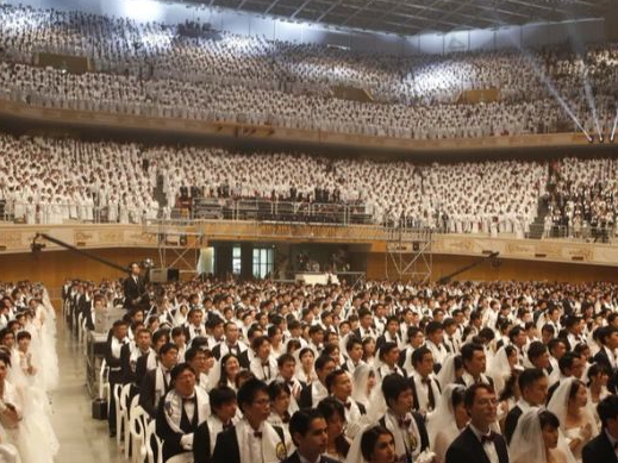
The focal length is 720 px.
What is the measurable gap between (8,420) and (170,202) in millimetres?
27563

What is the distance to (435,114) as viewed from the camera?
1651 inches

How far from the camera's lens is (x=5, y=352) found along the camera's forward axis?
6.69m

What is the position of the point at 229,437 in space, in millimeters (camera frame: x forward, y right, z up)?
(4626, -508, -1321)

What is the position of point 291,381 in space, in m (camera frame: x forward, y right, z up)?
(7.24, -0.18, -1.51)

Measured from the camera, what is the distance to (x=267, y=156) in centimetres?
3850

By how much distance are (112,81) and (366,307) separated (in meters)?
27.6

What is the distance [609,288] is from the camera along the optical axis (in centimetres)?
2205

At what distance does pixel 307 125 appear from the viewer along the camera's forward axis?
37.8 metres

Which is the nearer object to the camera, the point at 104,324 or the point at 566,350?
the point at 566,350

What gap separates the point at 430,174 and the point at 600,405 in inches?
1428

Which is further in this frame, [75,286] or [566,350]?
[75,286]

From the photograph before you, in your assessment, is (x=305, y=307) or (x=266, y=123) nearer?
(x=305, y=307)

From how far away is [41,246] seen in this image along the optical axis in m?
21.5

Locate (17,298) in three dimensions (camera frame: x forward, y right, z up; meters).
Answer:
(17.69, -6.86, -1.60)

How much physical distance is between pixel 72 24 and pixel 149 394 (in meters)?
37.1

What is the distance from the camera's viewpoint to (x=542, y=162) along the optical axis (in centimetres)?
3694

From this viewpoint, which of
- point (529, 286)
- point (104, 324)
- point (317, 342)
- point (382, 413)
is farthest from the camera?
point (529, 286)

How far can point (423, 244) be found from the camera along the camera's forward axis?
3088cm

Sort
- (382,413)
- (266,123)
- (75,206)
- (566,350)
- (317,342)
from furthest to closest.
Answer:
1. (266,123)
2. (75,206)
3. (317,342)
4. (566,350)
5. (382,413)

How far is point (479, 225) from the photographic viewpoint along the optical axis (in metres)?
32.6

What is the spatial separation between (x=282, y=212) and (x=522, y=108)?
1647 centimetres

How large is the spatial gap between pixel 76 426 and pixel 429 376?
19.6ft
